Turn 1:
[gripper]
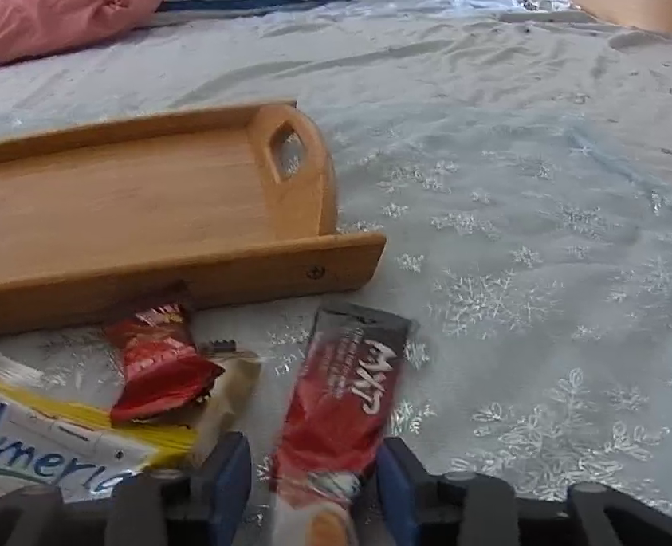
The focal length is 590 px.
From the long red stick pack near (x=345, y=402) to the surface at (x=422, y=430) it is 32mm.
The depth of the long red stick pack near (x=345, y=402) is 163mm.
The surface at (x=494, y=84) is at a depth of 608mm.
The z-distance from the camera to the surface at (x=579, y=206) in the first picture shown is 332mm.
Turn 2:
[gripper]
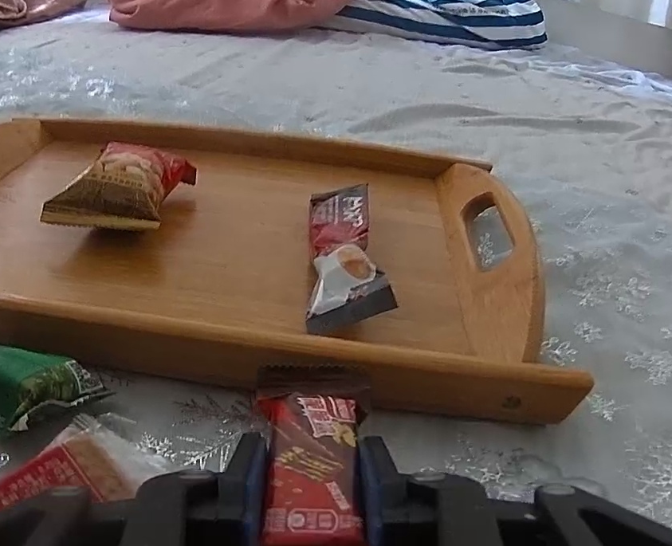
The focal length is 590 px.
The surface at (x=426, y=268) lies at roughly 312mm from the camera.
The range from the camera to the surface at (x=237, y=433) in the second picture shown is 203mm.
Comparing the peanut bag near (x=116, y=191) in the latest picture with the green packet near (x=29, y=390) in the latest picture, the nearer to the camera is the green packet.
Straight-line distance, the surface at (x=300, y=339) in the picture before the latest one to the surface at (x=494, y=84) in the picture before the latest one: 476mm.
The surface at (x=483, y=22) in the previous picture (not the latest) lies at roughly 989mm from the camera.
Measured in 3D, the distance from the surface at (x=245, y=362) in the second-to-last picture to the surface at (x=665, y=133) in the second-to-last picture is 458mm.
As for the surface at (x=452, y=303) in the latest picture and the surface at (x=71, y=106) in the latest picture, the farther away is the surface at (x=71, y=106) in the latest picture.
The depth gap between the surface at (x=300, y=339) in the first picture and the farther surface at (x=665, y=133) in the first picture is 235mm.
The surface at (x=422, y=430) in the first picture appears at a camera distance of 180mm.
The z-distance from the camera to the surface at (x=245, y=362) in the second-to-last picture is 187mm.
